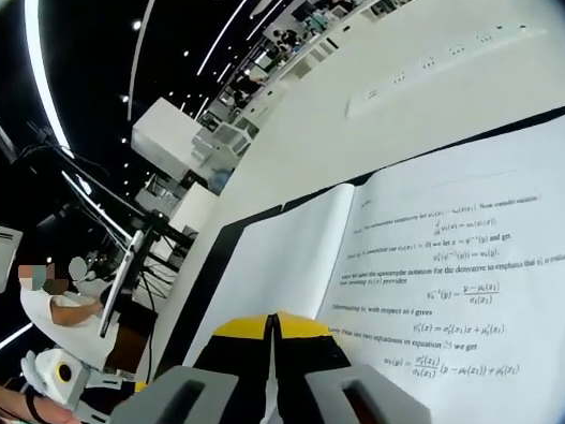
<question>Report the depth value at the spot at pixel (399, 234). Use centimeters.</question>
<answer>About 10.0 centimeters</answer>
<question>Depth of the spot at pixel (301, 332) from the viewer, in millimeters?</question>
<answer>About 85 millimeters</answer>
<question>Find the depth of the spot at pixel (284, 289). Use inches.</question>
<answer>About 6.0 inches</answer>
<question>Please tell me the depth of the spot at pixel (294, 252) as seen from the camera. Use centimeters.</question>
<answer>About 17.1 centimeters</answer>
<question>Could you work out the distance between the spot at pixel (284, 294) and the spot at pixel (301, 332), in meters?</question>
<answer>About 0.065 meters</answer>
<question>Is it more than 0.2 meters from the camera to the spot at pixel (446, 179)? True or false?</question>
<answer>False</answer>
